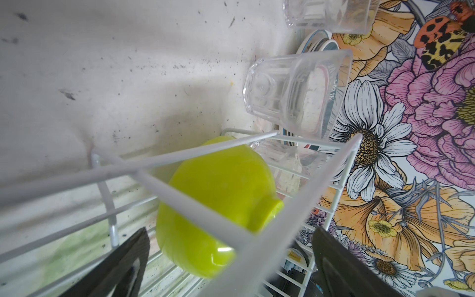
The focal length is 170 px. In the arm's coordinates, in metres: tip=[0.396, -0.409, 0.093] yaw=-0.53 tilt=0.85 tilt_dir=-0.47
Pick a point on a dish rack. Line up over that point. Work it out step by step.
Dish rack: at (261, 249)
Going straight down, the gripper lands at: (160, 182)
Gap right in the image ~ -0.020 m, after correcting for the viewing angle (in raw pixels, the point is right of the landing spot)
Gap up in the image ~ 0.039 m, after correcting for the viewing angle (in raw pixels, the point is below the landing spot)
Image right, in the arm's axes = (cos(yaw), sin(yaw)) = (cos(-0.53), sin(-0.53)) = (0.863, -0.506)
Image up, in the arm's axes = (-sin(yaw), cos(yaw)) = (0.506, 0.863)
Move = gap right * image right + gap up * image up = -0.020 * (0.863, -0.506) + 0.039 * (0.506, 0.863) = (0.002, 0.044) m
Goal = tip + move = (0.396, -0.409) + (0.002, 0.044) = (0.398, -0.365) m
Length of the move = sqrt(0.002**2 + 0.044**2) = 0.044 m
Lined up before moving (within 0.02 m)? 0.044 >= 0.02, so no
